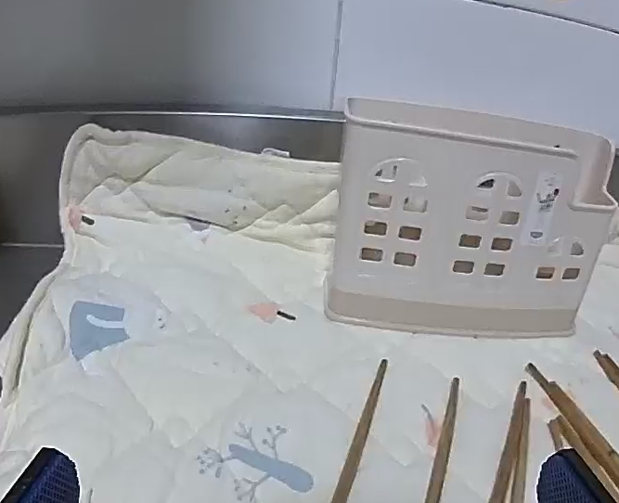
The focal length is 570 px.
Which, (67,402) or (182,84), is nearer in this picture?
(67,402)

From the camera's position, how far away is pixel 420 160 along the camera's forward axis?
335 mm

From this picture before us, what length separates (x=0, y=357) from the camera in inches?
12.02

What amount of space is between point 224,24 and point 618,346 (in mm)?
394

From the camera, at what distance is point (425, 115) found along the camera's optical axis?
1.262 ft

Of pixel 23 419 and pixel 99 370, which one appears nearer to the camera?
pixel 23 419

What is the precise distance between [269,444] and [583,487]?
0.221 m

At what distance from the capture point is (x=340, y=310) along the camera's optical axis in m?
0.395

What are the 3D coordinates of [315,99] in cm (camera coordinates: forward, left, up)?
(45.6, -0.5, 12.4)

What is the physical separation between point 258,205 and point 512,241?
19.2 cm

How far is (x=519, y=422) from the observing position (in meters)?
0.310

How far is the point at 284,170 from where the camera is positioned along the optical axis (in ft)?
1.408

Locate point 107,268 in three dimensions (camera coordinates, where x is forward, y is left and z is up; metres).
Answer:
(0.410, 0.151, -0.011)

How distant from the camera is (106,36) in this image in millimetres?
421

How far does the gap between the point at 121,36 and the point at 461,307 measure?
0.334m

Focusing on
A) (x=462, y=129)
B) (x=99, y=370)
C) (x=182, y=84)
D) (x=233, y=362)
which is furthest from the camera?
(x=182, y=84)

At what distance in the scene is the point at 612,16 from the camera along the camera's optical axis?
16.53 inches

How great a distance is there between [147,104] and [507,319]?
12.85 inches

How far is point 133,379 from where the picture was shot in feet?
1.047

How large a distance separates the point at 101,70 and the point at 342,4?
0.201 metres

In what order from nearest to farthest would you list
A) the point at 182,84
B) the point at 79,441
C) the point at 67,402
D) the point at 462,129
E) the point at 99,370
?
the point at 79,441, the point at 67,402, the point at 99,370, the point at 462,129, the point at 182,84

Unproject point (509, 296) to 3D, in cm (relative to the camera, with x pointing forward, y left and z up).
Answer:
(37.8, -13.8, -3.0)

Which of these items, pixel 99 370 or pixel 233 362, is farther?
pixel 233 362
